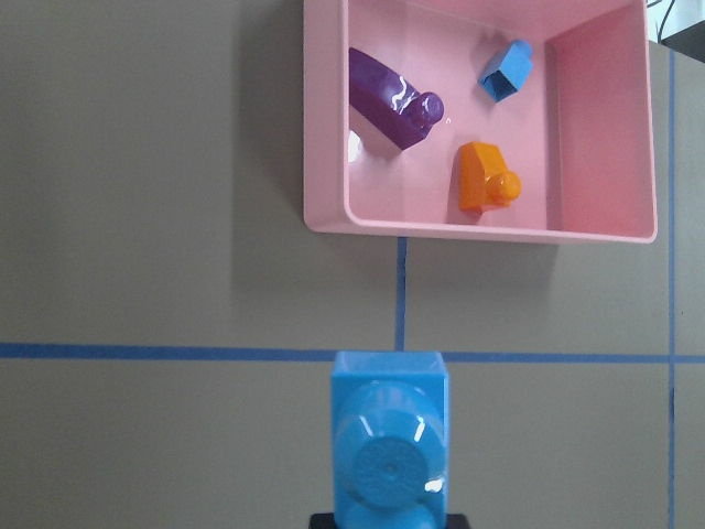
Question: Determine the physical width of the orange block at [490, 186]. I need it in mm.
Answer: It's about 55 millimeters across.

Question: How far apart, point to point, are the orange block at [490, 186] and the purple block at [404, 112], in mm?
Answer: They're about 108 millimeters apart.

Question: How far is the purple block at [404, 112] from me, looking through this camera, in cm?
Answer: Close to 43.4 centimeters.

